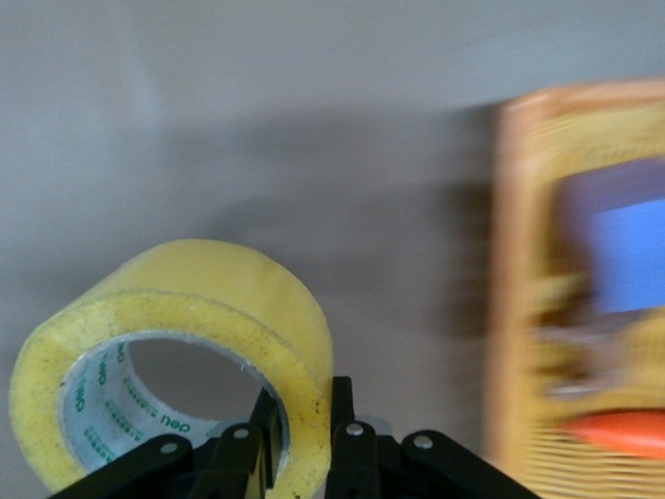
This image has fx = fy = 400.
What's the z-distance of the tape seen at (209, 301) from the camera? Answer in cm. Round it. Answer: 11 cm, roughly.
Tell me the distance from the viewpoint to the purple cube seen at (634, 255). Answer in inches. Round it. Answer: I'd say 8 in.
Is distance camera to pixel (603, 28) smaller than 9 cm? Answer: No
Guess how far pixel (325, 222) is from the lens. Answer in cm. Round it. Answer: Roughly 29 cm from the viewpoint.
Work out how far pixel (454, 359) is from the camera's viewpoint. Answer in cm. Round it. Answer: Looks like 30 cm.
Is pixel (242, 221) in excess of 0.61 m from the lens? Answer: No
